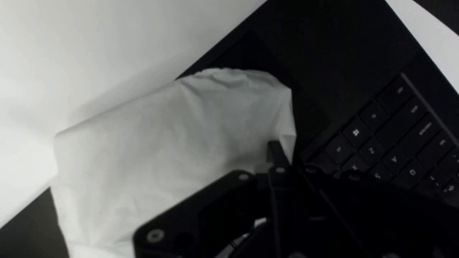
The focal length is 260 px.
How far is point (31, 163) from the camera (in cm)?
17.8
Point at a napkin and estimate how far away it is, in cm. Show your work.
Position in the image: (161, 154)
Edges: (56, 212), (292, 108)
Apparent size = √((292 − 56)² + (212 − 108)²) = 258 px
Actual size ≈ 15.9 cm
Distance = focal length × actual size ÷ apparent size = 260 × 15.9 ÷ 258 = 16.0 cm
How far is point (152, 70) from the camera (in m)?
0.186
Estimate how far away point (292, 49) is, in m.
0.196
